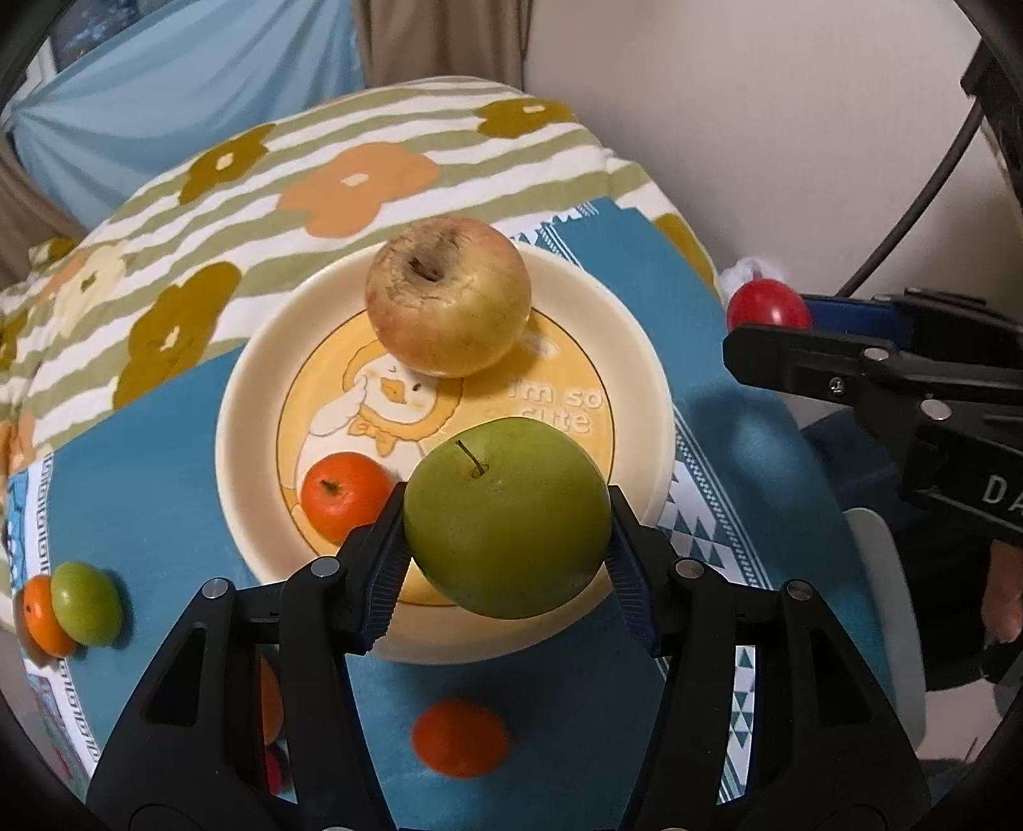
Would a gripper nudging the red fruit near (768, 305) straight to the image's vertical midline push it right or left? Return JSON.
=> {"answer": "left"}
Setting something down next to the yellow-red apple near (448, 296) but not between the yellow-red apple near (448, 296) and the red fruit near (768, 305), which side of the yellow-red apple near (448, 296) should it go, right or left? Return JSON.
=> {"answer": "left"}
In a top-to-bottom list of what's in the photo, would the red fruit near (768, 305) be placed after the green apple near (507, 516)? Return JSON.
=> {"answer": "no"}
